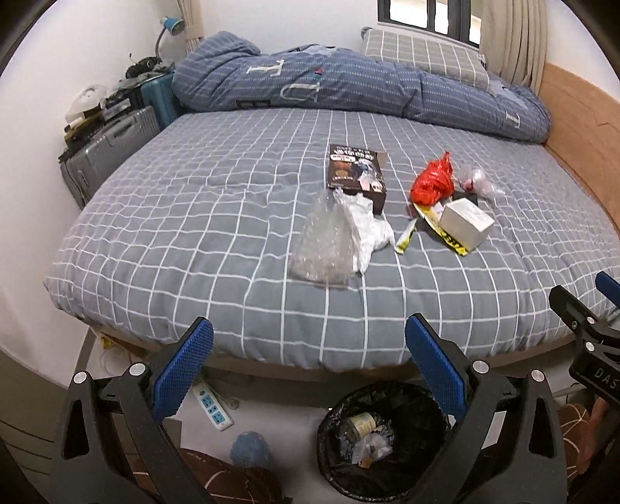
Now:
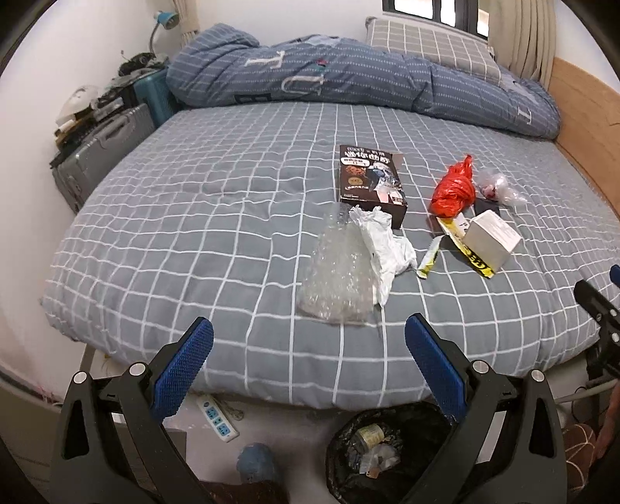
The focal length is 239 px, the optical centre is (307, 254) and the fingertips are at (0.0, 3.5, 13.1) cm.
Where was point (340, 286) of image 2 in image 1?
[325, 251]
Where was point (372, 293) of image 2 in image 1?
[353, 261]
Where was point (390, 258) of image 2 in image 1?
[370, 234]
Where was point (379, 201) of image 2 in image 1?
[361, 189]
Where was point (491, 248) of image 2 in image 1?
[465, 229]
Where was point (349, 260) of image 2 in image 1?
[333, 232]
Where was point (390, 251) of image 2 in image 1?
[370, 229]
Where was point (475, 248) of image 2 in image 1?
[450, 230]
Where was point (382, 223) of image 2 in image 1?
[364, 207]
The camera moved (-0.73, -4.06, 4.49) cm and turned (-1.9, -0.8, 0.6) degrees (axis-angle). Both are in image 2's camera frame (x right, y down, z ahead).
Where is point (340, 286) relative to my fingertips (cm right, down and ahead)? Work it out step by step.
Same point in image 1: (325, 251)
Lens distortion: small
With the camera's turn undone = (325, 251) rotated by (1.9, 0.8, -0.6) degrees = (328, 243)
Disparity in y = 243 - 286 = -43 px
Pixels from centre = 243 - 254 = -11 px
Depth = (focal length × move down - pixels from centre × move ahead) / disparity = (239 × (-4.06) - (-11) × 4.49) / (-43) = (-970.34 - (-49.39)) / (-43) = -920.95 / (-43) = 21.4 cm
Right of the camera = (x - centre x) × depth / focal length = (340 - 307) × 21.4 / 239 = 3.0 cm
Down from the camera = (y - centre y) × depth / focal length = (286 - 254) × 21.4 / 239 = 2.9 cm
Offset = (right, down, depth) - fingertips = (3.0, 2.9, 21.4) - (0.0, 3.5, 13.1) = (3.0, -0.6, 8.3) cm
Would closing now pinch that exact spot? no
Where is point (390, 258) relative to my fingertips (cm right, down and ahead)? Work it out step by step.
Same point in image 1: (370, 234)
Lens distortion: small
With the camera's turn undone = (370, 234) rotated by (1.9, 0.8, -0.6) degrees = (374, 225)
Disparity in y = 225 - 258 = -33 px
Pixels from centre = 225 - 254 = -29 px
Depth = (focal length × move down - pixels from centre × move ahead) / disparity = (239 × (-4.06) - (-29) × 4.49) / (-33) = (-970.34 - (-130.21)) / (-33) = -840.13 / (-33) = 25.5 cm
Right of the camera ≈ 9.2 cm
Down from the camera ≈ 0.4 cm
Offset = (right, down, depth) - fingertips = (9.2, 0.4, 25.5) - (0.0, 3.5, 13.1) = (9.2, -3.1, 12.4) cm
Would closing now pinch that exact spot? no
